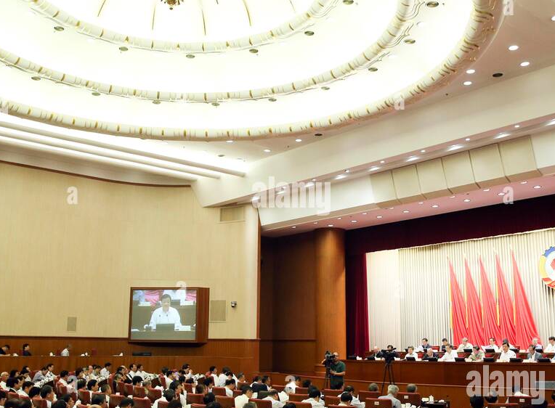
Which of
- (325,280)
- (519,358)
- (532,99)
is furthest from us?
(325,280)

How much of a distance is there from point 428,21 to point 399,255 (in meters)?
11.0

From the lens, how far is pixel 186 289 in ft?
57.8

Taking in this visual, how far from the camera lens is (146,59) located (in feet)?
40.5

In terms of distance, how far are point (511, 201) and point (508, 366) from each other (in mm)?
4674

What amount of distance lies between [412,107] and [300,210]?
5723 mm

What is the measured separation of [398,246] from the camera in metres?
18.6

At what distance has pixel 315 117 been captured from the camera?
45.4ft

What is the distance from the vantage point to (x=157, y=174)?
1857 centimetres

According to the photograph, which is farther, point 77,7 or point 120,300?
point 120,300

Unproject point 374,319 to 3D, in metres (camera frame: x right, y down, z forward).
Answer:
(3.21, 3.81, 19.85)

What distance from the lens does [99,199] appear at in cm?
1804

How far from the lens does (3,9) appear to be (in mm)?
10688

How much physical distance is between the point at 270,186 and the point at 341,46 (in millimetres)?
5653

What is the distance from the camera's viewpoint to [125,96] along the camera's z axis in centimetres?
1253

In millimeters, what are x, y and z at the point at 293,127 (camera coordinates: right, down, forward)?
(366, -1686, 13527)

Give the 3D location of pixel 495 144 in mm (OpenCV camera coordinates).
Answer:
(4660, -1272, 12925)

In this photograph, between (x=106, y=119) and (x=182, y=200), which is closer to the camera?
(x=106, y=119)

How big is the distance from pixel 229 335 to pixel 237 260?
218 cm

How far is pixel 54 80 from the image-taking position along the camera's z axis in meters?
11.9

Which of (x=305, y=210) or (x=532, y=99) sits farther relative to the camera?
(x=305, y=210)

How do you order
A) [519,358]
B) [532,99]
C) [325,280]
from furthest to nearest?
[325,280], [519,358], [532,99]

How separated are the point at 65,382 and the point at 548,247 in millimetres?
12577
